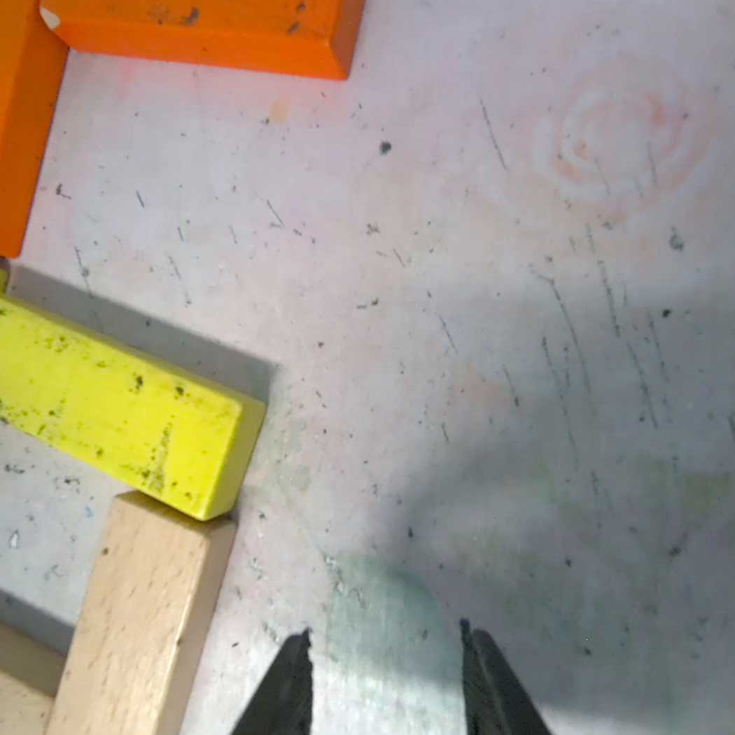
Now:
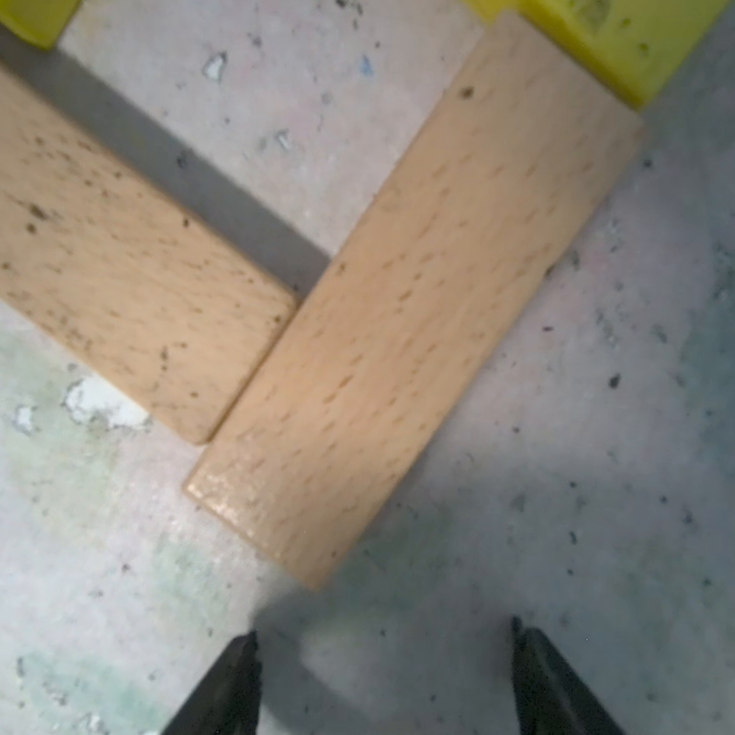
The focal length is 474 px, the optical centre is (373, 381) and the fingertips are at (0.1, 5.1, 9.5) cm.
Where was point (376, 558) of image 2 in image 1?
out of view
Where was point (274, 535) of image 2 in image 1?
out of view
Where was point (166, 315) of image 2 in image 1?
out of view
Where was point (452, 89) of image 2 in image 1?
[99, 550]
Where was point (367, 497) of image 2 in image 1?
out of view
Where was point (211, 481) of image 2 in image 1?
out of view
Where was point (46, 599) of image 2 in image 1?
out of view
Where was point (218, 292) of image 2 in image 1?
[9, 707]
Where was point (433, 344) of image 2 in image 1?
[126, 708]
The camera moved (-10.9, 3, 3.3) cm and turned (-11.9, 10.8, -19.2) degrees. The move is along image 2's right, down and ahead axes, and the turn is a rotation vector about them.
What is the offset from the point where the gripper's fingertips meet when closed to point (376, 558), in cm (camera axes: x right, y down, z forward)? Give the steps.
Match in image 1: out of view, so can't triangulate
Estimated depth: about 9.6 cm
Right of the camera: about 0.1 cm
Down from the camera: about 3.3 cm
Offset = (right, down, depth) - fingertips = (0.1, 3.3, 9.6) - (0.1, 5.1, 9.5) = (0.0, -1.8, 0.1) cm
Between the fingers? maybe
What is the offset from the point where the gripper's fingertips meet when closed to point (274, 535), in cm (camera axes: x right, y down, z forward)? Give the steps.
Match in image 1: out of view, so can't triangulate
Estimated depth: about 8.3 cm
Right of the camera: about -1.7 cm
Down from the camera: about 2.5 cm
Offset = (right, down, depth) - fingertips = (-1.7, 2.5, 8.3) - (0.1, 5.1, 9.5) = (-1.8, -2.6, -1.2) cm
Between the fingers? no
